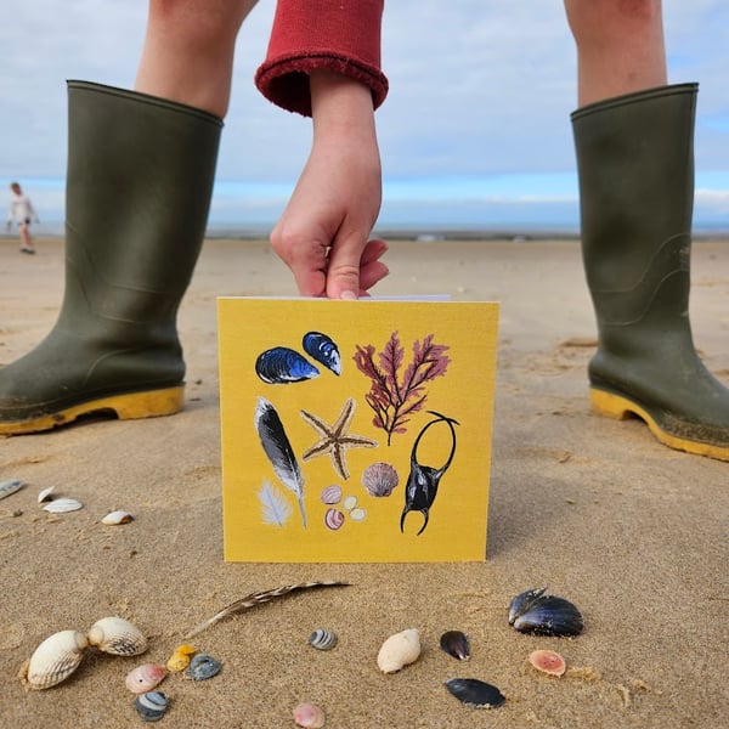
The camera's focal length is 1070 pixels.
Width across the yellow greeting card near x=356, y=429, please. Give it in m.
Roughly 0.148 meters.
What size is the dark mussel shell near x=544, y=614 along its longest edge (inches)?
It measures roughly 1.5 inches.
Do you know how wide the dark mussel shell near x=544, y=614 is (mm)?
I'd put it at 24 millimeters.
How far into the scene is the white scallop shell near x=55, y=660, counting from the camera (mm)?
Looks like 494 millimeters.
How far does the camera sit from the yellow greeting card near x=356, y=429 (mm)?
588 millimeters or so.
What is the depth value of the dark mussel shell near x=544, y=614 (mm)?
The depth is 538 millimeters.
